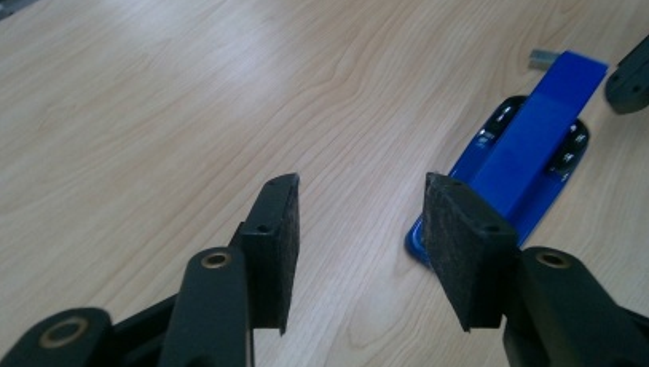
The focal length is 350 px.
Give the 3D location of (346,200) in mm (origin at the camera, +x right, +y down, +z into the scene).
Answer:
(14, 10, 213)

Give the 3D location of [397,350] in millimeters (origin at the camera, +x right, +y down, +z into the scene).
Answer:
(36, 81, 167)

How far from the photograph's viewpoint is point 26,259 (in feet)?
0.692

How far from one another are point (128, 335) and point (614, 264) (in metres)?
0.220

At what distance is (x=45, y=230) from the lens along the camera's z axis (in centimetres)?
22.0

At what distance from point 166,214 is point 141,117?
94 mm

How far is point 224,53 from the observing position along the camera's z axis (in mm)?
298

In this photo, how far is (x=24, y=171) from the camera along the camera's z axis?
24.8 centimetres

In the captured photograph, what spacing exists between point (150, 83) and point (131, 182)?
0.321 feet

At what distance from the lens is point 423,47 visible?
279mm

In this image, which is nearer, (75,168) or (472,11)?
(75,168)

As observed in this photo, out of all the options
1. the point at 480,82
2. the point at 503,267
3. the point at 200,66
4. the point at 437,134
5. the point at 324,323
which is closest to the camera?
the point at 503,267

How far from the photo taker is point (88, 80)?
0.295 m

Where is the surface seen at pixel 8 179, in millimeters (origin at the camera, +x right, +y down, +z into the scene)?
(-225, -3, 245)

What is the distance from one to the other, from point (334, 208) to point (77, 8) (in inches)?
14.17

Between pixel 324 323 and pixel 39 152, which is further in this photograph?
pixel 39 152

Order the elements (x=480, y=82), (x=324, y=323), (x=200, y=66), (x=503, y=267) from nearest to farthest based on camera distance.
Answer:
(x=503, y=267)
(x=324, y=323)
(x=480, y=82)
(x=200, y=66)

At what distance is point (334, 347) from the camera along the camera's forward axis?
0.560 feet

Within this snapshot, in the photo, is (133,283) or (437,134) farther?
(437,134)

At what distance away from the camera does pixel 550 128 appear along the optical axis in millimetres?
169

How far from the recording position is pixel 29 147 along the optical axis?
0.260 metres

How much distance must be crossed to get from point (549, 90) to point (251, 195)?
6.96 inches

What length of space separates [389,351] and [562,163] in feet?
0.461
